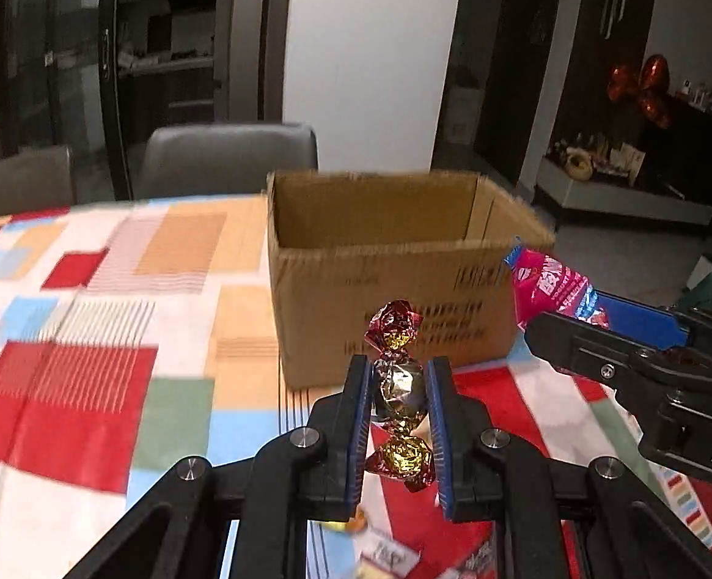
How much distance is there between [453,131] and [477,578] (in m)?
3.645

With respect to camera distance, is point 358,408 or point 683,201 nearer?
point 358,408

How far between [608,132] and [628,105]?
0.274 meters

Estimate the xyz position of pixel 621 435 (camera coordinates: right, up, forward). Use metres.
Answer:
(0.267, -0.156, 0.295)

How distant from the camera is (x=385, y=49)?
44.60 inches

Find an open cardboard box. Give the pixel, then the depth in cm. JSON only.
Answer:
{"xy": [391, 278], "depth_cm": 26.9}

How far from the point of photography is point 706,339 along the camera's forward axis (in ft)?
0.361

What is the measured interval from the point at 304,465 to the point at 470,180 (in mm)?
380

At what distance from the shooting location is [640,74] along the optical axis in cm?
177.3

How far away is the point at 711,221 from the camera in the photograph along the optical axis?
228.4cm

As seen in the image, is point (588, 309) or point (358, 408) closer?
point (358, 408)

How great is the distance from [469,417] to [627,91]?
277.9 cm

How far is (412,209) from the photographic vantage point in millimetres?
401

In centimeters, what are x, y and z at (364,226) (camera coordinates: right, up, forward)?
(0.9, 6.8, 40.4)

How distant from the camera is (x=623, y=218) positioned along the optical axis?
2.296 meters

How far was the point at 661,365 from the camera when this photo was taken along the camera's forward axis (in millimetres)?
81

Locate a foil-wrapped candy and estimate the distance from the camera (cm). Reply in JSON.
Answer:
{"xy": [400, 381], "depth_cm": 11.6}

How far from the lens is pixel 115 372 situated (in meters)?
0.332

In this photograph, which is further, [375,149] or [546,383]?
[375,149]

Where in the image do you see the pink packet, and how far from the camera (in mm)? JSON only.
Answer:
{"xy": [549, 284], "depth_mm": 129}

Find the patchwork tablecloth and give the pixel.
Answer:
[68, 345]
